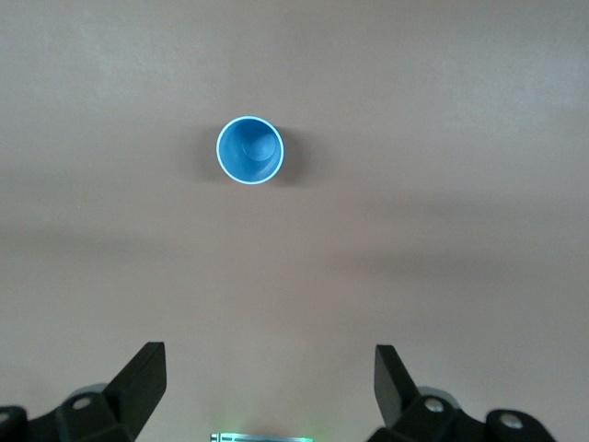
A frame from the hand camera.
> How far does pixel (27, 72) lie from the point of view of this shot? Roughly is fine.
19 inches
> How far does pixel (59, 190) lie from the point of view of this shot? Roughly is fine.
21 inches
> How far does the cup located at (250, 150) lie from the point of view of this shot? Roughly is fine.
20 inches
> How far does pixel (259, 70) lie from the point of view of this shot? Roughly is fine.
19 inches
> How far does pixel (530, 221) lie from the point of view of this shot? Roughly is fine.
21 inches
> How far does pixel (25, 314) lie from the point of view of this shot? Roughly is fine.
23 inches
